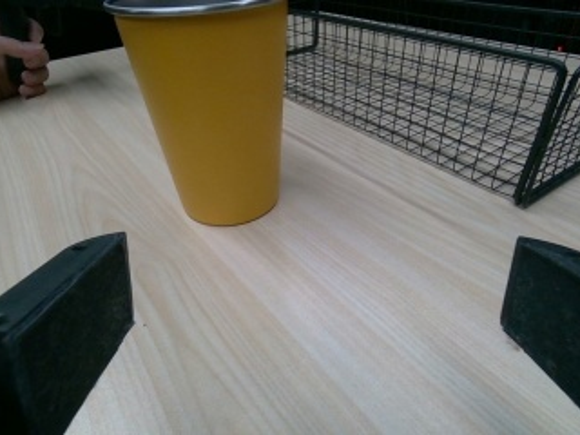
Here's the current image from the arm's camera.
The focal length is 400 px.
| the yellow cup range from camera | 17.2 cm. |
| range to point (289, 122) | 33.5 cm. |
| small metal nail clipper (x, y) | Not found. |
